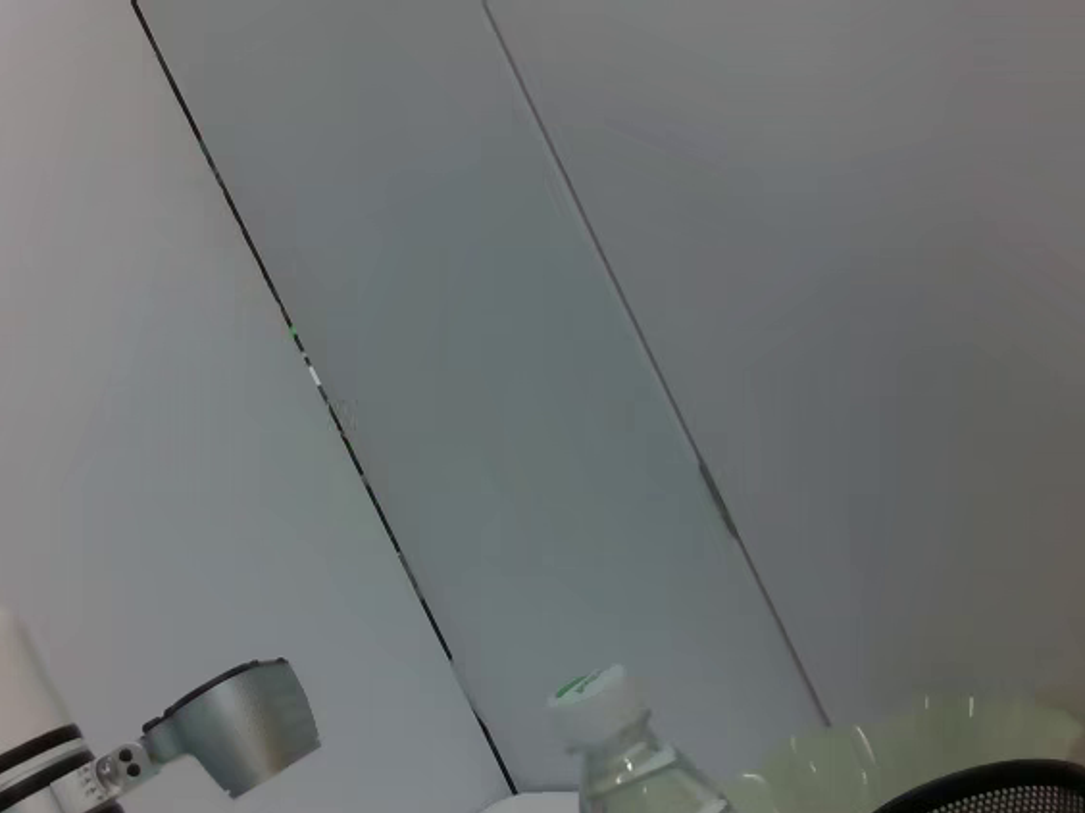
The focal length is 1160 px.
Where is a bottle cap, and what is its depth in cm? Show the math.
Pixel: (599, 702)
Edge pixels: (556, 728), (633, 685)
Apparent size = √((633 - 556)² + (728 - 685)²) = 88 px
Actual size ≈ 3.1 cm
Distance = focal length × actual size / apparent size = 1160 × 3.1 / 88 = 40.9 cm
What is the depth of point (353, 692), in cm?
95.5
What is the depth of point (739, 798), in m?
0.604
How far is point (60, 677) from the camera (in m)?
0.849
